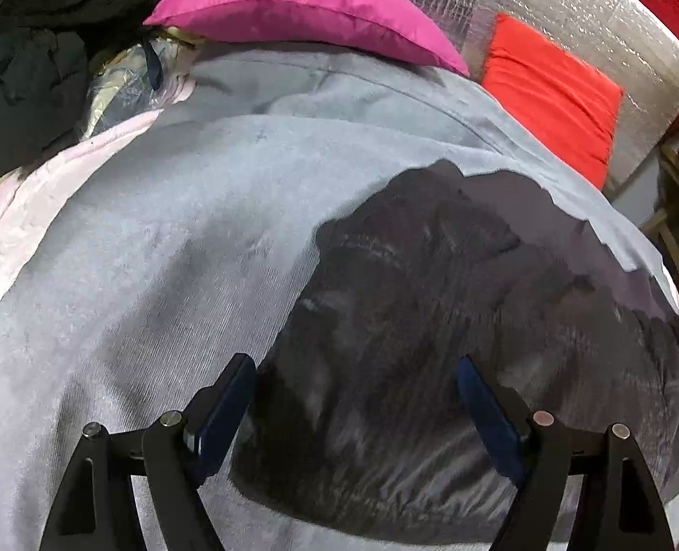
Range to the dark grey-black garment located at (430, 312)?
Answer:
around 14.0 centimetres
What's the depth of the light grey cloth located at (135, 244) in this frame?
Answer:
around 18.8 centimetres
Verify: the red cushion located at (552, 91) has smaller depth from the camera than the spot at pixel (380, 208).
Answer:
no
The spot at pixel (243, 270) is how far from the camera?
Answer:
around 19.5 centimetres
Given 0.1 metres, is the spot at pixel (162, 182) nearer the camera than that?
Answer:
no
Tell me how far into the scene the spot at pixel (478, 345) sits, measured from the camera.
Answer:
around 13.3 centimetres
